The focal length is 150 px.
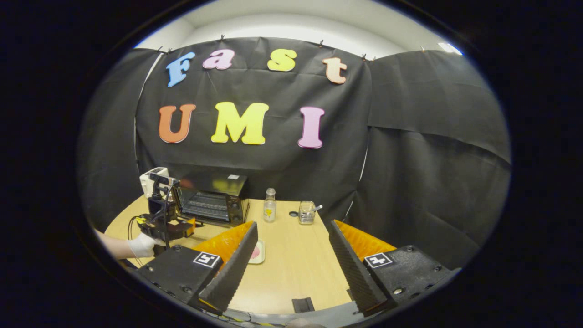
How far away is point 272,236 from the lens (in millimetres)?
545

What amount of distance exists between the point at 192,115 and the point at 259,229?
35.22 inches

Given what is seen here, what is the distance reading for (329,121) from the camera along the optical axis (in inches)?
35.74

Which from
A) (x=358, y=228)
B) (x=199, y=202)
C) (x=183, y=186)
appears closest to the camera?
(x=183, y=186)

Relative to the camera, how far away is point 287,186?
0.979 metres

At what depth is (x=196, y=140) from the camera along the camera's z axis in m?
0.804

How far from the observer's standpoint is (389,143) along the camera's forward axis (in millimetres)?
772

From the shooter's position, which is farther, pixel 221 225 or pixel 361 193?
pixel 361 193

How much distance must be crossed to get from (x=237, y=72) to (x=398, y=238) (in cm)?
156.2

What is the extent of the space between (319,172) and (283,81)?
2.464 feet

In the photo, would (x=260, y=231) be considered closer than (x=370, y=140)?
Yes

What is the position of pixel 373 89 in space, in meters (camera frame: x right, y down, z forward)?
(0.641, -0.707, 0.858)

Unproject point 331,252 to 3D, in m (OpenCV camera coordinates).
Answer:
(0.154, 0.377, 0.467)

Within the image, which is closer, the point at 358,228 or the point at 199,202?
the point at 199,202

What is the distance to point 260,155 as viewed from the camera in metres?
0.907

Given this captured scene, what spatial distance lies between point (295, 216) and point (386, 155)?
0.705 metres

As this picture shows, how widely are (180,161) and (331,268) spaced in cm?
111.3

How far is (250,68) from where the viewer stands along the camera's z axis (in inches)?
29.18

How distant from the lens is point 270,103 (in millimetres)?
843

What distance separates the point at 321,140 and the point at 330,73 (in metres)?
0.598

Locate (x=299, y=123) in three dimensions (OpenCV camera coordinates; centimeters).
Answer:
(4.4, -32.5, 89.4)

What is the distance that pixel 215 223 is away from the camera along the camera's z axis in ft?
1.767

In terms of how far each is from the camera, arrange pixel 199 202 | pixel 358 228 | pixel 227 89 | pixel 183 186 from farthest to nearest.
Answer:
pixel 358 228 → pixel 227 89 → pixel 199 202 → pixel 183 186
